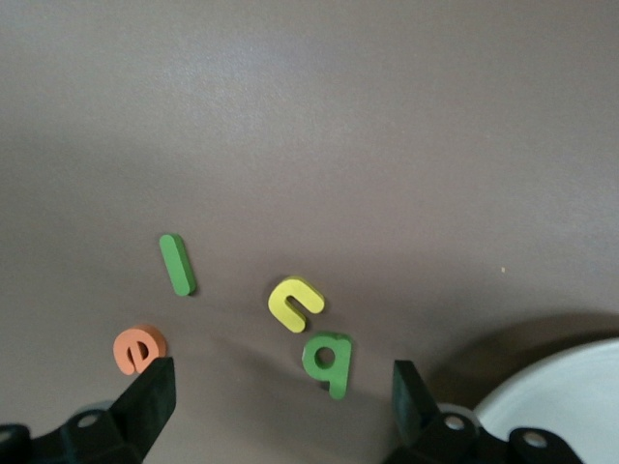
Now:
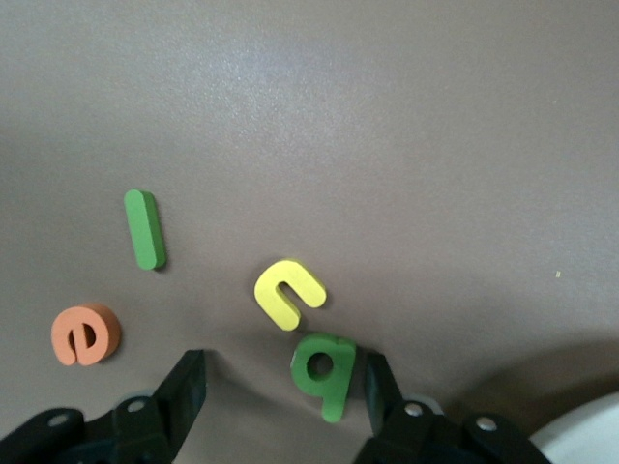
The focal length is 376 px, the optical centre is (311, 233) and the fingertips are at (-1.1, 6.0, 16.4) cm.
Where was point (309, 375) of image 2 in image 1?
[317, 365]
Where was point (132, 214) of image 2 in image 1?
[166, 253]
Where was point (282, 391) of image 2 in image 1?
[298, 379]
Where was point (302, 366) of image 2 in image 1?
[311, 358]
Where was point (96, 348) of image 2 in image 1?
[149, 359]
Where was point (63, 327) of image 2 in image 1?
[122, 345]
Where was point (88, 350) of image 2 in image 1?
[143, 361]
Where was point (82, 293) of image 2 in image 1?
[133, 317]
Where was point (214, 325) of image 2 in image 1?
[238, 333]
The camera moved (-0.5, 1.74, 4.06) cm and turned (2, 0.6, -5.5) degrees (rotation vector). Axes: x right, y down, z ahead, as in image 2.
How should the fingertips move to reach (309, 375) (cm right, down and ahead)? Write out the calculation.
In image 1: (317, 365)
Lens distortion: small
Corrected for the turn = (317, 365) rotated by (-2, -0.6, 5.5) degrees = (300, 380)
Disparity in x = 300 − 309 = -9 px, too small to triangulate
Estimated depth ≈ 15.0 cm
Right of the camera = (x − centre x) × depth / focal length = (309 − 311) × 15.0 / 376 = -0.1 cm
Down from the camera = (y − centre y) × depth / focal length = (375 − 233) × 15.0 / 376 = 5.7 cm
Offset = (right, down, depth) − fingertips = (-0.1, 5.7, 15.0) − (-1.1, 6.0, 16.4) = (1.0, -0.3, -1.4) cm
Between the fingers? yes
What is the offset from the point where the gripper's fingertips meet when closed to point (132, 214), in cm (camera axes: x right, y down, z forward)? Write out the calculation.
In image 1: (166, 253)
Lens distortion: small
Corrected for the turn = (166, 253) rotated by (-2, -0.6, 5.5) degrees = (159, 252)
Disparity in y = 252 − 214 = 38 px
Pixels from centre = 252 − 233 = 19 px
Depth = (focal length × move down − pixels from centre × move ahead) / disparity = (376 × 1.74 − 19 × 4.06) / 38 = (654.24 − 77.14) / 38 = 577.1 / 38 = 15.2 cm
Right of the camera = (x − centre x) × depth / focal length = (132 − 311) × 15.2 / 376 = -7.2 cm
Down from the camera = (y − centre y) × depth / focal length = (214 − 233) × 15.2 / 376 = -0.8 cm
Offset = (right, down, depth) − fingertips = (-7.2, -0.8, 15.2) − (-1.1, 6.0, 16.4) = (-6.1, -6.8, -1.2) cm
Between the fingers? no
